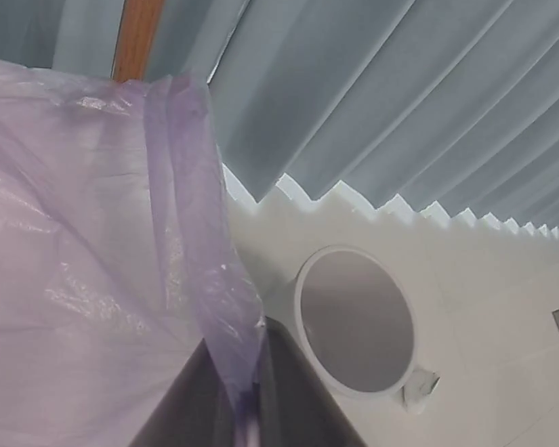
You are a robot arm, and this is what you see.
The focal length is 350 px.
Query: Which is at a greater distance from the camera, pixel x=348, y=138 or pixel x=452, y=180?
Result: The farther one is pixel x=452, y=180.
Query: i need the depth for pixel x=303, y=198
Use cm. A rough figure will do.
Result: That's 91cm.
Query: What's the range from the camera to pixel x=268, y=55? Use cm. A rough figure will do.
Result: It's 53cm away.
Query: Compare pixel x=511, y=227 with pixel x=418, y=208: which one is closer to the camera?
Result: Pixel x=418, y=208 is closer.
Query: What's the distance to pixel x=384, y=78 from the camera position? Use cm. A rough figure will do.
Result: It's about 63cm away.
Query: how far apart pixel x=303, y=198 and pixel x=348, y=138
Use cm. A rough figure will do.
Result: The distance is about 22cm.
